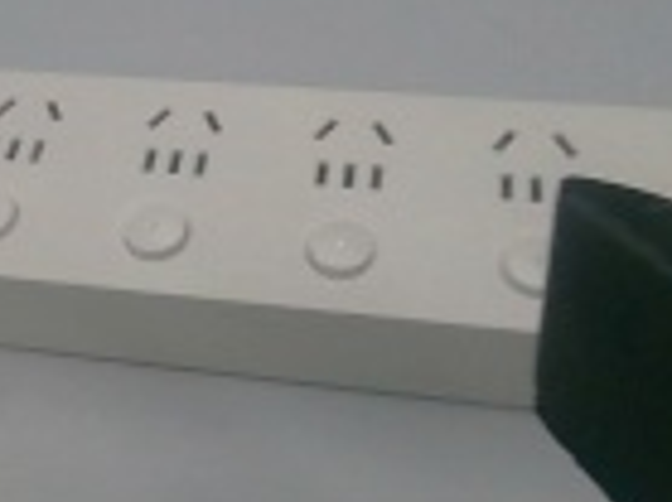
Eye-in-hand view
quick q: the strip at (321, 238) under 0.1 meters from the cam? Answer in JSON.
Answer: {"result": false}
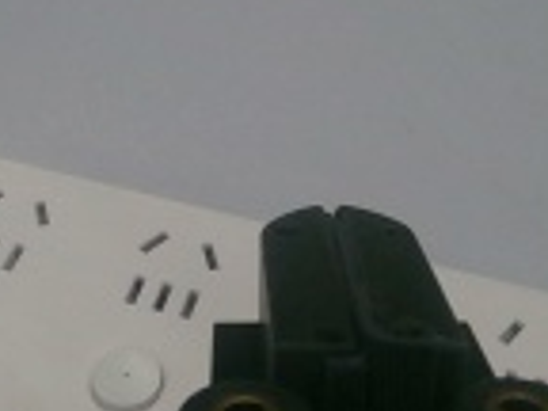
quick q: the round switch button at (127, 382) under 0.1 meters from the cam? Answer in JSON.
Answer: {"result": false}
